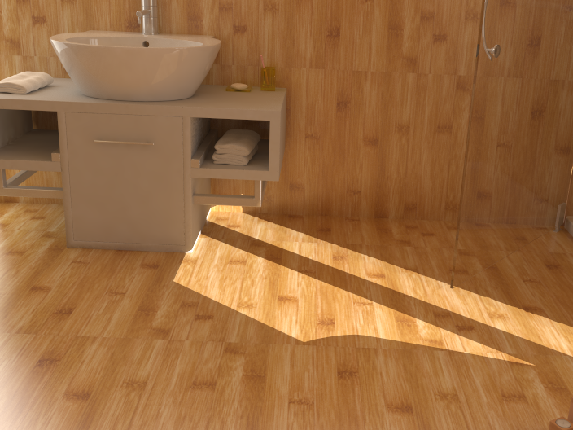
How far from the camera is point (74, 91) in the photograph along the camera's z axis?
2818 mm

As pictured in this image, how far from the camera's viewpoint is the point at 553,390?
1.96 m

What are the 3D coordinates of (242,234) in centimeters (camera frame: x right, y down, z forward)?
(-18, 8, 301)

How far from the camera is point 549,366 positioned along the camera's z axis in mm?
2076

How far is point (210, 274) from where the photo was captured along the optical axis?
8.62ft

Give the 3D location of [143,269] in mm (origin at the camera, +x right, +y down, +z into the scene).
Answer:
(-518, 196, 2654)

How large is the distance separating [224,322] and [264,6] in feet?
4.53

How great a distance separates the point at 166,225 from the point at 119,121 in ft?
1.41

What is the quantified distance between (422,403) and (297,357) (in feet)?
1.29

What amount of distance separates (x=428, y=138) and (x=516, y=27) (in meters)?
0.81

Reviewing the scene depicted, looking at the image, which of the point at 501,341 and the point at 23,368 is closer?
the point at 23,368

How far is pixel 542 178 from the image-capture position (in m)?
2.87

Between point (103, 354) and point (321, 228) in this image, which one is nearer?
point (103, 354)

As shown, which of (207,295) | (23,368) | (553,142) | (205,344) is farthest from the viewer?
(553,142)

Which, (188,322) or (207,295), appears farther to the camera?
(207,295)

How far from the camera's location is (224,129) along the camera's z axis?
315cm

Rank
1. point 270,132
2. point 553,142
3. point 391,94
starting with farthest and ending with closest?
point 391,94, point 553,142, point 270,132

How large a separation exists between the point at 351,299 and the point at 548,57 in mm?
1166

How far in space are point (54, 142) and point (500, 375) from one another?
1.97 meters

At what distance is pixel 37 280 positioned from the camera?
254 centimetres

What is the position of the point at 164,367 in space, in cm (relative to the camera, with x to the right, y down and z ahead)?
(-34, 42, 203)

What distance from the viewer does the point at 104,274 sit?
2.60 m

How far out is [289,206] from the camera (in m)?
3.25
